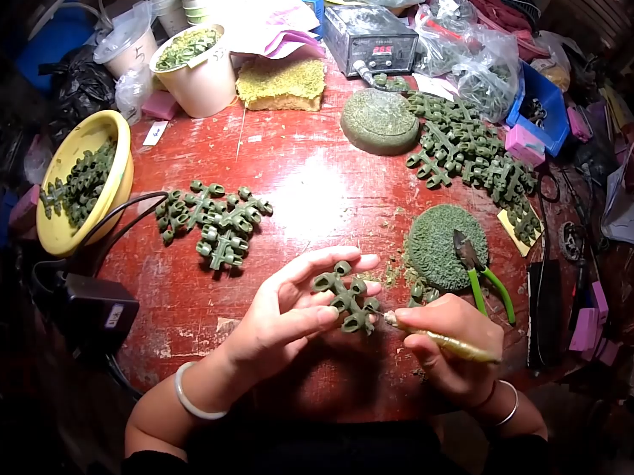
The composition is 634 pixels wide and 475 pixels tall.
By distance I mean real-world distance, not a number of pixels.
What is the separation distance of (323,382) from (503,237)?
31.2 cm

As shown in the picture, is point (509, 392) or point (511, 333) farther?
point (511, 333)

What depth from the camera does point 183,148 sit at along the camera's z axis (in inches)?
13.61

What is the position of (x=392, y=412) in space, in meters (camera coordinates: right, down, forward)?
(0.088, 0.211, 0.255)

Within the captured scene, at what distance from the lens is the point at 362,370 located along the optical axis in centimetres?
27.1

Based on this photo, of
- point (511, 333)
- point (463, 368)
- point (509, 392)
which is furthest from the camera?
point (511, 333)

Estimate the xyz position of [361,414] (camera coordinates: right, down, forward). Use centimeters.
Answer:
(4.9, 21.0, 25.6)

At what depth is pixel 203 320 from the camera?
28.9 cm

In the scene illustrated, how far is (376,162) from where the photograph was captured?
334mm

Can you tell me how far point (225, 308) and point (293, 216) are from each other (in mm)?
139

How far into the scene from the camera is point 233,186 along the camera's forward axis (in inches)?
12.92

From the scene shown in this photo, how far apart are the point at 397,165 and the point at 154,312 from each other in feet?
1.250

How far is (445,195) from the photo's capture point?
1.052 ft

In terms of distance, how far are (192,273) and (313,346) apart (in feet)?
0.569

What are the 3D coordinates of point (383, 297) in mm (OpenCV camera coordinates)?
(76, 69, 291)

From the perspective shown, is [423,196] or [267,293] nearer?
[267,293]

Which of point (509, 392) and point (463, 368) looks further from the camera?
point (509, 392)

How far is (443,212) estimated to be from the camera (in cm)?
29.2

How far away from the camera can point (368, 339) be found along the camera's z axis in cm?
28.1

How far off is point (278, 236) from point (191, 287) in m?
0.128

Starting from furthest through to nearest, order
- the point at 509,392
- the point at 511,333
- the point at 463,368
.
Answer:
the point at 511,333 > the point at 509,392 > the point at 463,368

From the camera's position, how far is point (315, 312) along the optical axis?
0.598ft

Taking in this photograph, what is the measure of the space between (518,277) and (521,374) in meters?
0.145
